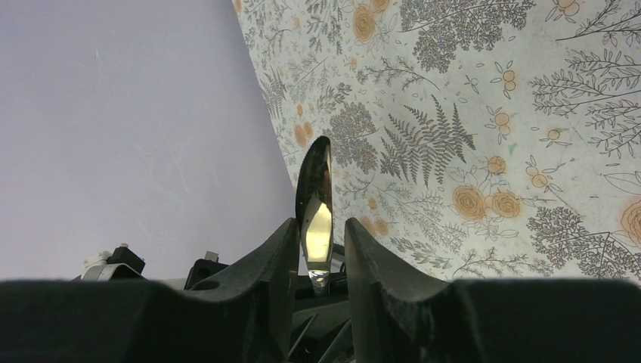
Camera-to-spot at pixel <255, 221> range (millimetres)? 763 millimetres
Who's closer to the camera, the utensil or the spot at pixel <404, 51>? the utensil
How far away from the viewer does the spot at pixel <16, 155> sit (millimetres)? 557 millimetres
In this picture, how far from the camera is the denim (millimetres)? no denim in this image
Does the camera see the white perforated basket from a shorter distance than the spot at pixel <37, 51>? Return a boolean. not visible
